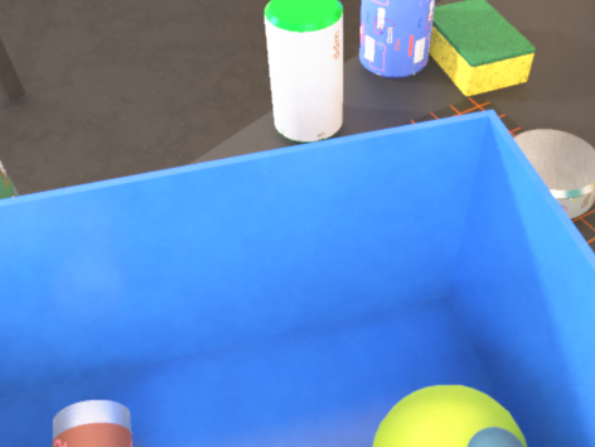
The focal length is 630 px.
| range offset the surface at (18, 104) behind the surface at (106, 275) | 177 cm |
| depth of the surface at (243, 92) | 213 cm |
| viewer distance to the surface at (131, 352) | 43 cm |
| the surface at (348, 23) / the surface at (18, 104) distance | 119 cm |
